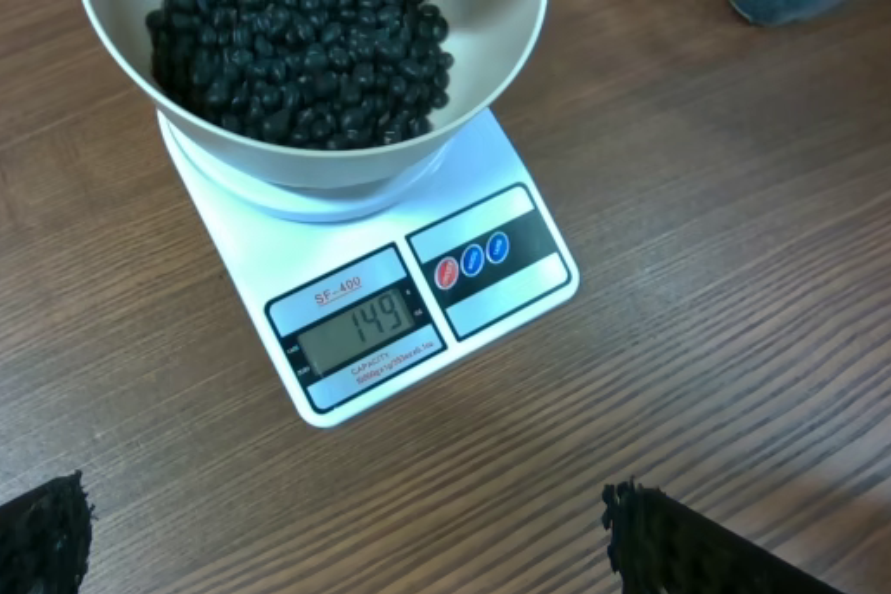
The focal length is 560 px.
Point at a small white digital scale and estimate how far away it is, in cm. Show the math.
Pixel: (379, 293)
Edges: (232, 277), (508, 139)
Size in the image = sqrt((508 - 232)^2 + (277 - 139)^2) = 309 px
True size: about 15.0 cm
Distance from the camera = focal length * true size / size in the image = 560 * 15.0 / 309 = 27.2 cm
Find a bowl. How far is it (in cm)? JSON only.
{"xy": [493, 25], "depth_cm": 23.4}
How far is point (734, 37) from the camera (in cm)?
33.8
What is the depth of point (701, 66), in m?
0.331
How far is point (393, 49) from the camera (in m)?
0.240
